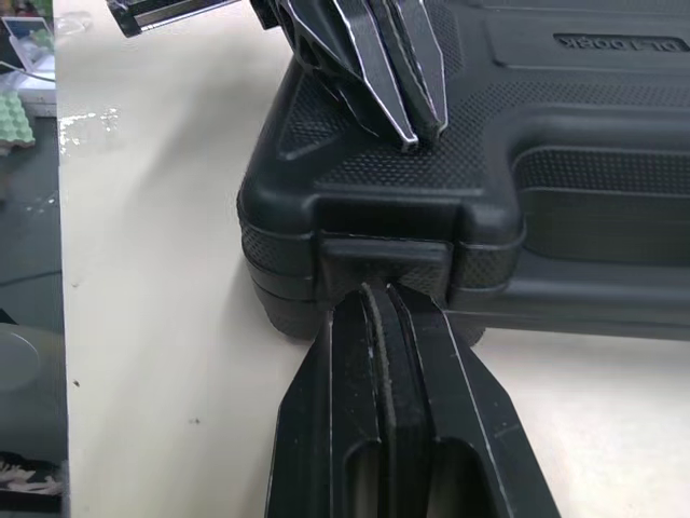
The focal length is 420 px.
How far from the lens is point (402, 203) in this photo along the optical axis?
0.092 m

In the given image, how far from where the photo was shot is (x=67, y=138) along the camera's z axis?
0.698 ft

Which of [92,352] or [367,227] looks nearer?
[367,227]

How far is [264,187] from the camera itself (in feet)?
0.317

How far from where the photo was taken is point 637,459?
10.8cm

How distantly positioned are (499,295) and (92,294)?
0.436ft

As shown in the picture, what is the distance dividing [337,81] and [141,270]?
0.326ft

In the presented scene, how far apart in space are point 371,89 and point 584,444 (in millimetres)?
106

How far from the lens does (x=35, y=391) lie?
282mm

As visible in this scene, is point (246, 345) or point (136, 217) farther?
point (136, 217)

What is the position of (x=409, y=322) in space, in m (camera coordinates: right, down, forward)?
(0.012, 0.011, 0.074)

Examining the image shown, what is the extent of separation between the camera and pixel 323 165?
0.099 metres

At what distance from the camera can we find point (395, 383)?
2.37 inches

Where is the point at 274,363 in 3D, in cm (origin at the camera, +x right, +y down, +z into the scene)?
(-2.0, 3.1, 12.9)

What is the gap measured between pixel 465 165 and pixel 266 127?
0.052 m

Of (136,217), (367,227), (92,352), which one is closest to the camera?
(367,227)

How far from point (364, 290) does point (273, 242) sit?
27 mm

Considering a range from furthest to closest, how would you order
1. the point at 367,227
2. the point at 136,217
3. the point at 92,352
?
the point at 136,217 > the point at 92,352 > the point at 367,227

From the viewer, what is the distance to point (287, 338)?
0.441 feet

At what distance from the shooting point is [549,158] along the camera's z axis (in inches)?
4.51

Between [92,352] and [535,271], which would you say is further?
[92,352]

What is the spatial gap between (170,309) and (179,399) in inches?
1.31

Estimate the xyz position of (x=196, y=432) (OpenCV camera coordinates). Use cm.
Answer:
(-4.0, 4.7, 11.6)
